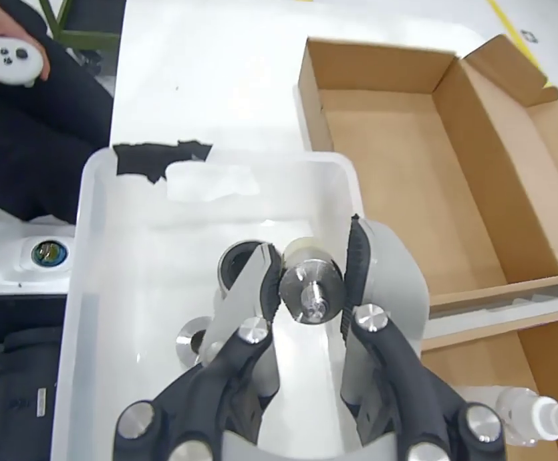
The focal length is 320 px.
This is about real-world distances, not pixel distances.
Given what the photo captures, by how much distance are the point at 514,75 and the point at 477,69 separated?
0.07 m

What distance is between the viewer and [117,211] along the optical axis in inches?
11.41

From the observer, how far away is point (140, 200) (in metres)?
0.29

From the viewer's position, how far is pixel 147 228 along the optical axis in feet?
1.06

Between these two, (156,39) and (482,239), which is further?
(156,39)

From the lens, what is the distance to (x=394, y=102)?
43.3 centimetres

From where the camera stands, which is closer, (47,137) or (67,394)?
(67,394)

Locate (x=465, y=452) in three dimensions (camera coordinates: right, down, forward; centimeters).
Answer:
(3.8, 4.6, 5.7)

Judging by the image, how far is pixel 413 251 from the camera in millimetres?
337

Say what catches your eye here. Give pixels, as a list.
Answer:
- clear plastic tub (74, 308)
- small silver metal cylinder (309, 295)

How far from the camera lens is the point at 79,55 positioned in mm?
1147

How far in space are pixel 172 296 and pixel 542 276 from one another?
0.37m

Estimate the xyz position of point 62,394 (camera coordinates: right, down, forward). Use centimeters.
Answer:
(-11.6, 8.7, 17.7)

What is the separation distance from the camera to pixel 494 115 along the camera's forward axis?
1.190ft

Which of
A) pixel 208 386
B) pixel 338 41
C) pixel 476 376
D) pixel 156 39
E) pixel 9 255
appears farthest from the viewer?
pixel 9 255

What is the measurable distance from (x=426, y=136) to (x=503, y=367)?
0.30 m

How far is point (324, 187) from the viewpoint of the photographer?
0.29m

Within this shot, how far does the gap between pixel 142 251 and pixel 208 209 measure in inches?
2.80
